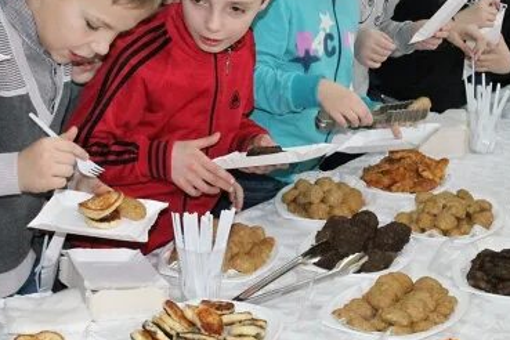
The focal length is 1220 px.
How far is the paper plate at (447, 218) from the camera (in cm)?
260.1
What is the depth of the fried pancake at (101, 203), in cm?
224.0
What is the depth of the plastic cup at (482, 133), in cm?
323.4
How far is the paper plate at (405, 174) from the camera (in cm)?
290.2
